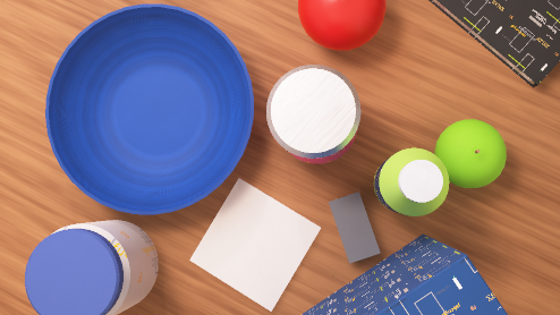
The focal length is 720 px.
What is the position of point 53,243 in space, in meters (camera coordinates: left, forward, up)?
(0.176, 0.566, -0.066)

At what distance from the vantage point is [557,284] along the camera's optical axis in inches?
25.42

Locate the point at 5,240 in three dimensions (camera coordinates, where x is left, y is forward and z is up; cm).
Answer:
(26.1, 68.9, -7.9)

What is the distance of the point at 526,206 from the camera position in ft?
2.136

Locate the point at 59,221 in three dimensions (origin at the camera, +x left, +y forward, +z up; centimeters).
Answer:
(20.8, 68.6, -6.0)

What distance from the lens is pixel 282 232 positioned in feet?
2.182

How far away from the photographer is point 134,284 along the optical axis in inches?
23.42

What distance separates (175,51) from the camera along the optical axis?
0.676m

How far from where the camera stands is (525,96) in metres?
0.656

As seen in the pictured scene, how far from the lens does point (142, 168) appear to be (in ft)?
2.217

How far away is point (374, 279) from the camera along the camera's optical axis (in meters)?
0.577

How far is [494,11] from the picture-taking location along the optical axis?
645 mm
